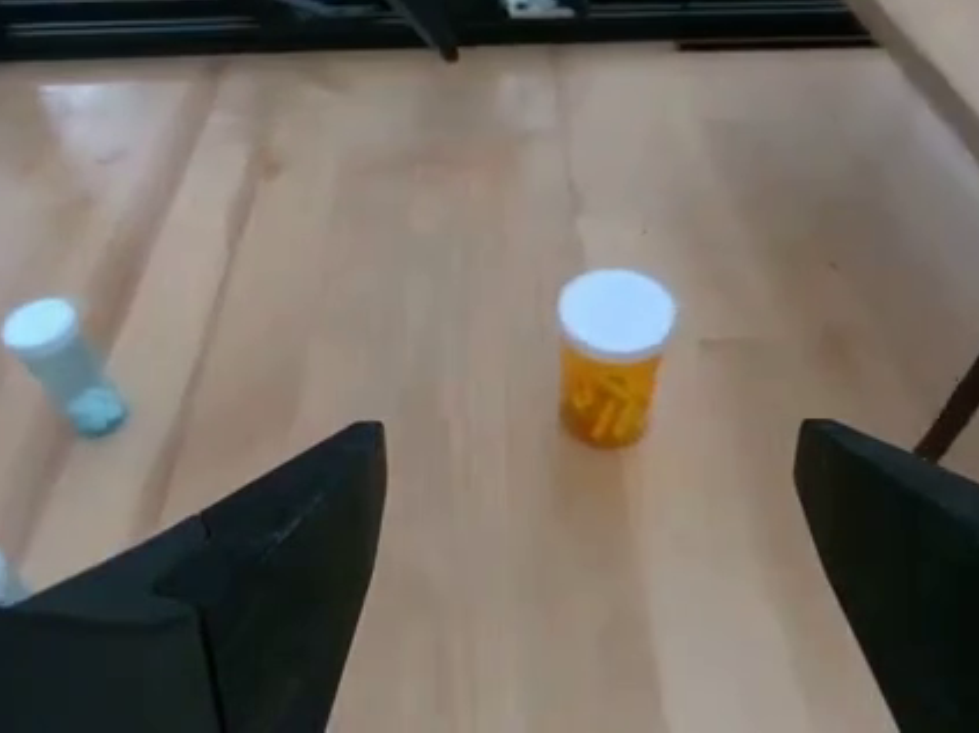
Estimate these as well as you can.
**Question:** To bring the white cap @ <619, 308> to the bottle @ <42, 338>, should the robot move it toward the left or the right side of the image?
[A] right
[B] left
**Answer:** B

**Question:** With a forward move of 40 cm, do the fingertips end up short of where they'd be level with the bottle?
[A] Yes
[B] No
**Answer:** B

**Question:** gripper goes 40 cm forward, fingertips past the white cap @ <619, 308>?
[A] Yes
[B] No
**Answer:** A

